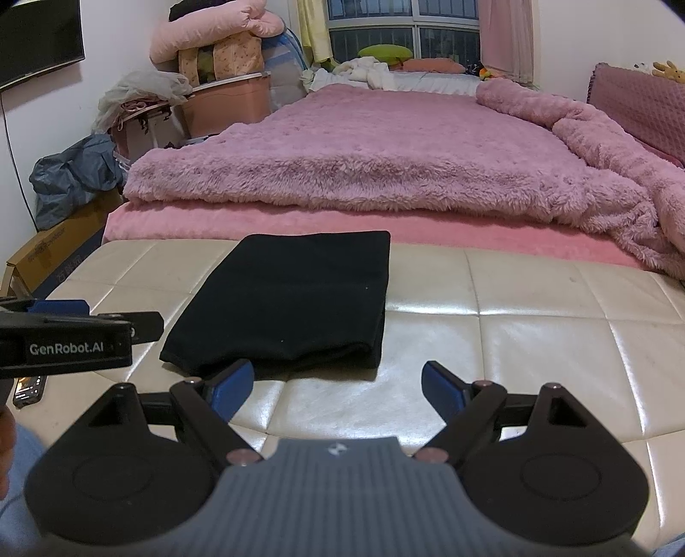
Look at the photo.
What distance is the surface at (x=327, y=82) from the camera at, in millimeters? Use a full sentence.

The camera sees the surface at (x=327, y=82) at a depth of 1851 mm.

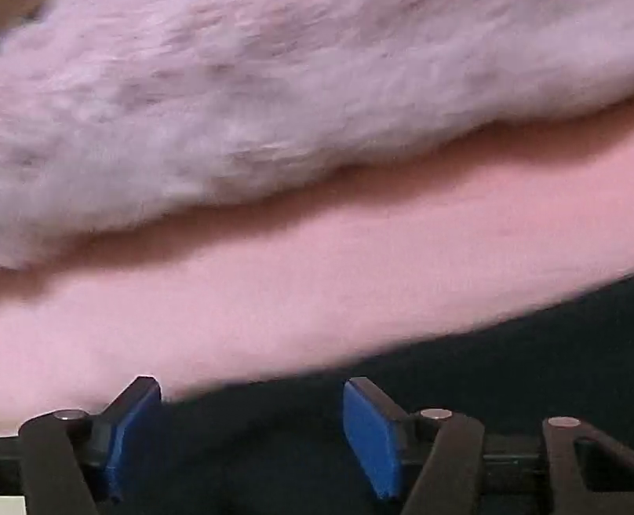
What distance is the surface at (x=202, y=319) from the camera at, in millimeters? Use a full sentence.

The camera sees the surface at (x=202, y=319) at a depth of 284 mm.

